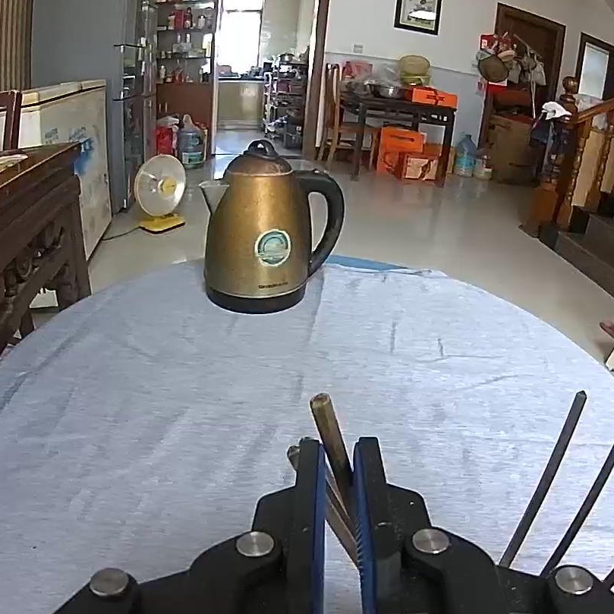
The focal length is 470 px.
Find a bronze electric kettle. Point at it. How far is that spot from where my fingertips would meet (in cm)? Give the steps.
Where the fingertips would meet: at (329, 454), depth: about 13.1 cm
Bronze electric kettle: at (261, 262), depth: about 62.5 cm
Ahead = object depth - fingertip depth = 62.5 - 13.1 = 49.4 cm
Right of the fingertips: about -9.3 cm
Down from the fingertips: about -13.1 cm
Distance = sqrt(ahead^2 + right^2 + down^2) = sqrt(49.4^2 + (-9.3)^2 + (-13.1)^2) = 51.9 cm
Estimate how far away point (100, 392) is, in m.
0.484
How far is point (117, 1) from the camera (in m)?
2.009
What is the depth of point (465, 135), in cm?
461.6
